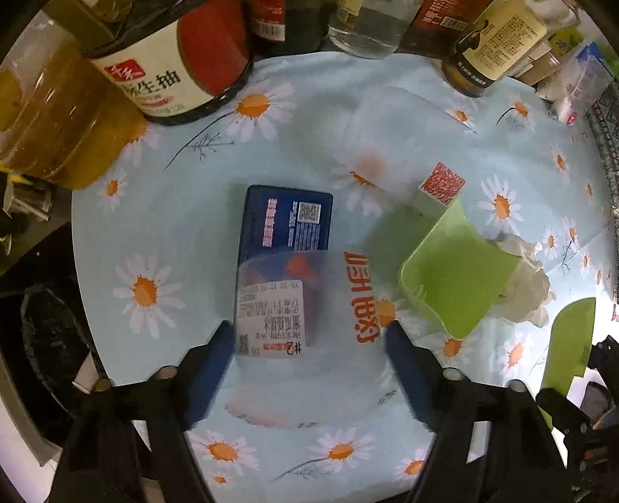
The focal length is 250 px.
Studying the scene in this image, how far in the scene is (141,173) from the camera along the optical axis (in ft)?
0.494

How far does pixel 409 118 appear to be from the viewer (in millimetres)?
104

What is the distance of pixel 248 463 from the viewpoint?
0.156 meters

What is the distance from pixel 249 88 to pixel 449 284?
208 millimetres

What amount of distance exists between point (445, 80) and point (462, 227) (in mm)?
146

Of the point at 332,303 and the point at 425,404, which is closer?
the point at 425,404

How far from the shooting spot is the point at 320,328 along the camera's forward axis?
8.6 centimetres

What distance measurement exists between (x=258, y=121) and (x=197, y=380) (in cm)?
16.2

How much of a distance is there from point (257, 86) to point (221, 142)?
0.054m

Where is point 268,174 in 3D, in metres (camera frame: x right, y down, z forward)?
(-0.027, -0.051, 0.157)

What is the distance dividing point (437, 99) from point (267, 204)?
0.176m

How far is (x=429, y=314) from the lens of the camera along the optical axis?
0.447 feet

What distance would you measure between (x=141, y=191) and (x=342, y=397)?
18.6cm

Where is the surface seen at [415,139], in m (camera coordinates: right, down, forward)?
(0.052, -0.056, 0.105)

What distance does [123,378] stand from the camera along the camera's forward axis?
0.148 meters

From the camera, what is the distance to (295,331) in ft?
0.284

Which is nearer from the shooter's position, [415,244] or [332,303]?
[332,303]

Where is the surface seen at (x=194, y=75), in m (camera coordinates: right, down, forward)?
(-0.068, -0.105, 0.107)

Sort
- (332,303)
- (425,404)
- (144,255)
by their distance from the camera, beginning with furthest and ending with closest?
(144,255) → (332,303) → (425,404)

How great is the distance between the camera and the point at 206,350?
0.265 feet

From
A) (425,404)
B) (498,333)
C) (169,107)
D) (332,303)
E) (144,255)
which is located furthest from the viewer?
(498,333)

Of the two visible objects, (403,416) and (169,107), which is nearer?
(169,107)

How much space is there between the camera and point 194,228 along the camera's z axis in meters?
0.154
